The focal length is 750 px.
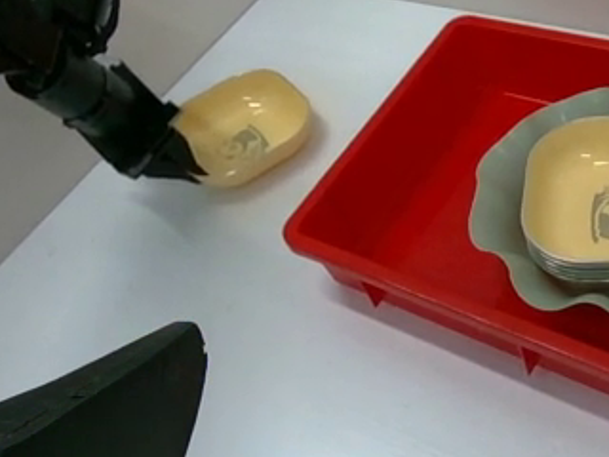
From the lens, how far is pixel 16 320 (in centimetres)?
77.9

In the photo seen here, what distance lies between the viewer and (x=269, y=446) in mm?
582

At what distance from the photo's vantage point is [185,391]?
14.5 cm

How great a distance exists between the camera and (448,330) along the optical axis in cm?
58.2

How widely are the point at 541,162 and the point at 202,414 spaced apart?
1.112ft

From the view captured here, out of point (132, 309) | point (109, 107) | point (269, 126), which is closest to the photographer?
point (109, 107)

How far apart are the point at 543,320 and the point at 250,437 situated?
9.61 inches

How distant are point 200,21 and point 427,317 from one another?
531 millimetres

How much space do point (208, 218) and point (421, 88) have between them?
249mm

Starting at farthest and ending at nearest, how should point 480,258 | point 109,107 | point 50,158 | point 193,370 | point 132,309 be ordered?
point 50,158 → point 132,309 → point 109,107 → point 480,258 → point 193,370

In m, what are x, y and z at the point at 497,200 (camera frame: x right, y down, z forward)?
(0.150, -0.022, 0.568)

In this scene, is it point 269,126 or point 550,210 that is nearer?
point 550,210

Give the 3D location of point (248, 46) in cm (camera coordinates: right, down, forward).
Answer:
(-6.5, -22.1, 94.1)

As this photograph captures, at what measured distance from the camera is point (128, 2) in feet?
2.86

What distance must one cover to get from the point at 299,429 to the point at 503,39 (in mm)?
390

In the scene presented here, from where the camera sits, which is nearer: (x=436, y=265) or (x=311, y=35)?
(x=436, y=265)

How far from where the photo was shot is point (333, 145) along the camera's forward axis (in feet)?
2.53

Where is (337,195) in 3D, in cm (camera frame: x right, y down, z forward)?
(2.9, -2.8, 62.9)

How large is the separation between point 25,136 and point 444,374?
20.26 inches

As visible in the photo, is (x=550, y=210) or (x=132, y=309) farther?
(x=132, y=309)

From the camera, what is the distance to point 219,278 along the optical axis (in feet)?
2.33

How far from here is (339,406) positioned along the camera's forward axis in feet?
1.90

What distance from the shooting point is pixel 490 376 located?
1.785 feet
